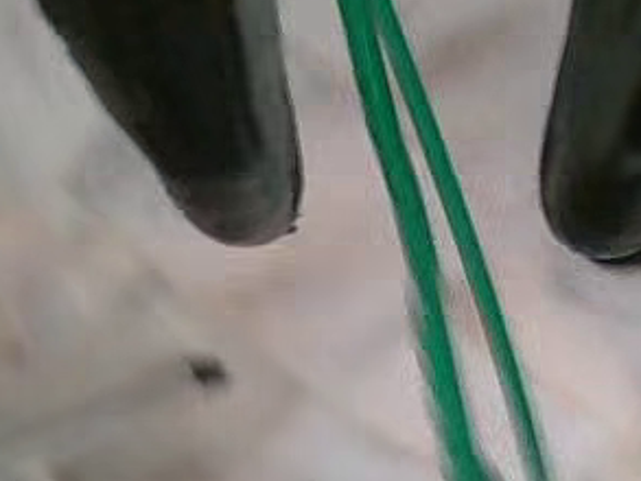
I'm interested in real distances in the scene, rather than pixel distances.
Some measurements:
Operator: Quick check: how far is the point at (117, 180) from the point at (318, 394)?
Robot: roughly 29.1 centimeters
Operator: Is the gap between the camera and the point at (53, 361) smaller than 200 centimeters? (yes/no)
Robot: yes
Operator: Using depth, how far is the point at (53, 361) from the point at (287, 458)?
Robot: roughly 26.6 centimeters
